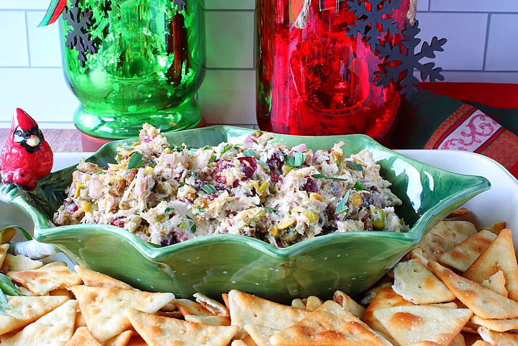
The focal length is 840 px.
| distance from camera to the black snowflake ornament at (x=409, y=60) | 24.0 inches. |
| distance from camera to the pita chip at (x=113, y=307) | 18.2 inches. |
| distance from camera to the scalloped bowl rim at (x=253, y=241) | 17.4 inches. |
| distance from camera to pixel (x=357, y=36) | 23.6 inches. |
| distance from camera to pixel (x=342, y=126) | 25.2 inches. |
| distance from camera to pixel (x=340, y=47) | 23.8 inches. |
